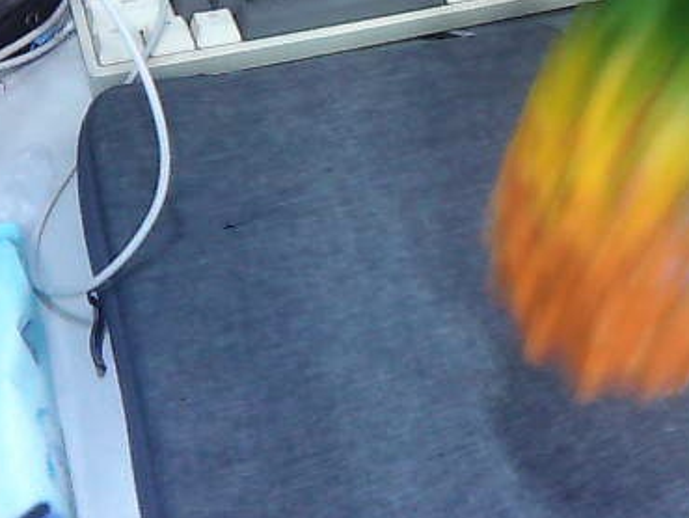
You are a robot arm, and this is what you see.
### From the camera's view, to sweep the pineapple near [671, 233] away from the gripper, do you sweep to the right?
[A] yes [B] no
[A]

### Does a rightward nudge carry the pineapple near [671, 233] toward the centre or away from the centre of the image?
[A] away from the centre [B] toward the centre
[A]

